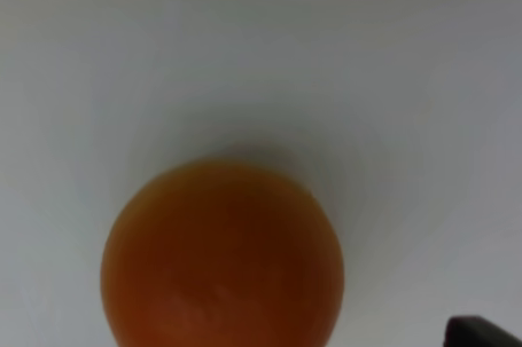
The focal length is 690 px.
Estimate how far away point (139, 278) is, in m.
0.185
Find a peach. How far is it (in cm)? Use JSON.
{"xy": [220, 276], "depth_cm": 17.8}
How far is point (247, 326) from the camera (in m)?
0.177
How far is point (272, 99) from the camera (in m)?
0.216
